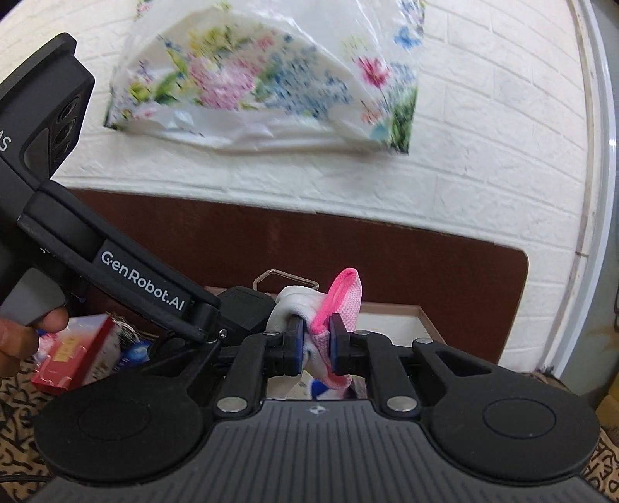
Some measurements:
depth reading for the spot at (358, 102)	12 in
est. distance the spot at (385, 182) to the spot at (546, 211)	14 in
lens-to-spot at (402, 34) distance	12 in
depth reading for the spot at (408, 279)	15 in
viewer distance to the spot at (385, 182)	16 in
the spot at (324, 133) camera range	14 in
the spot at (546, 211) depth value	17 in
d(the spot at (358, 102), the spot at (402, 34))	6 in
